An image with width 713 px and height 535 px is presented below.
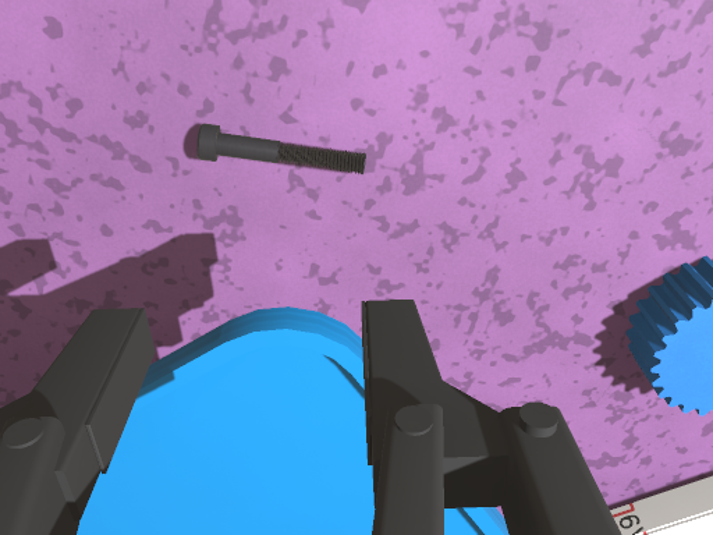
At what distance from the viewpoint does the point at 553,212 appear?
182 millimetres

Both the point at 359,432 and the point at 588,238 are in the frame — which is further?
the point at 359,432

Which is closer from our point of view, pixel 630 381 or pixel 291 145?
pixel 291 145

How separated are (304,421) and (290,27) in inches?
5.04

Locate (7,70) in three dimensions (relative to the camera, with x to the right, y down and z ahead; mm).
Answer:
(-86, -49, 155)

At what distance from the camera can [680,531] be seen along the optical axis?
23.5 centimetres

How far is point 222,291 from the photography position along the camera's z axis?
0.191m

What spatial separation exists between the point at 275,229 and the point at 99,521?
0.143m

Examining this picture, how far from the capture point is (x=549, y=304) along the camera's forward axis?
7.82 inches

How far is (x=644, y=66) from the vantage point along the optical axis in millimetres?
161

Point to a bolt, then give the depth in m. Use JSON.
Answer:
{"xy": [272, 151], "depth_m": 0.161}

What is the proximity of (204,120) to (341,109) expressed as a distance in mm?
36

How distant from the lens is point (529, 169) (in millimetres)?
174

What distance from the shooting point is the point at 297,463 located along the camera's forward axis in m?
0.227

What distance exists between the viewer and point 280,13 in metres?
0.151

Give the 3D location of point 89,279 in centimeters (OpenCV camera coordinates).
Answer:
(-7.9, 0.4, 18.7)

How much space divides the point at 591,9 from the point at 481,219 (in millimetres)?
60

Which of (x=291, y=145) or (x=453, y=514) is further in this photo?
(x=453, y=514)
